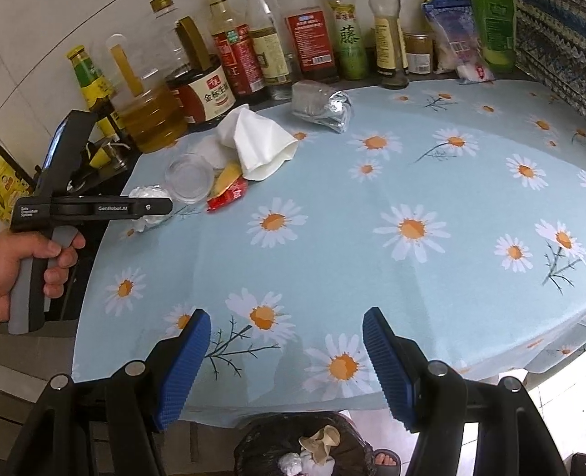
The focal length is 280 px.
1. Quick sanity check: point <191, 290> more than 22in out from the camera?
no
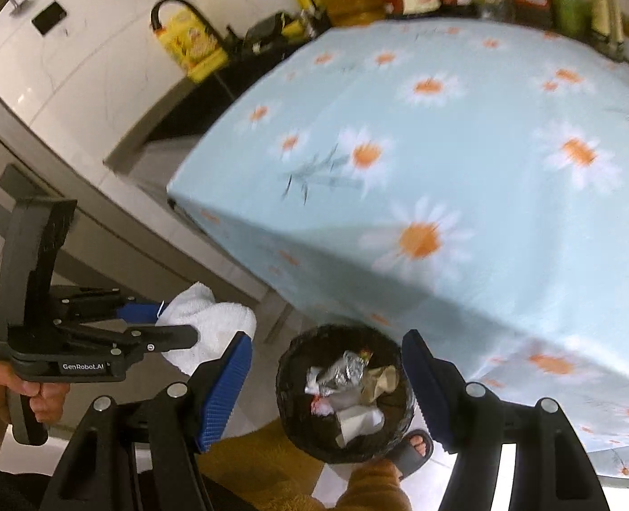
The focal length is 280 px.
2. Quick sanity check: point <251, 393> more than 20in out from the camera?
yes
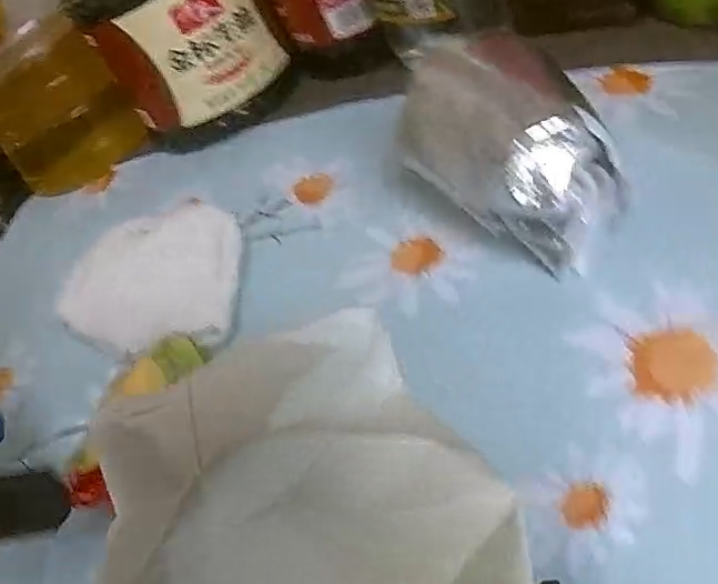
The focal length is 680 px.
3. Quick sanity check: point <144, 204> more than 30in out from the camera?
no
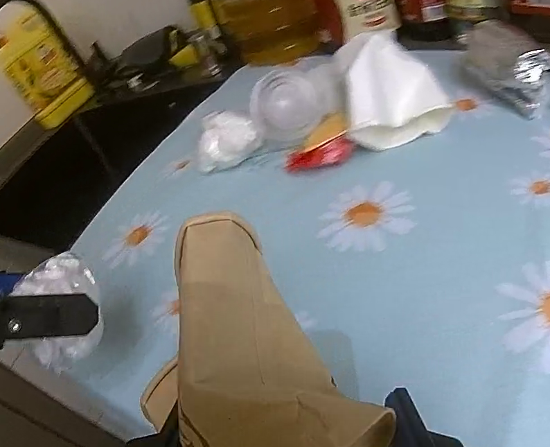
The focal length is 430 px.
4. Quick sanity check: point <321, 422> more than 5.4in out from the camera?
no
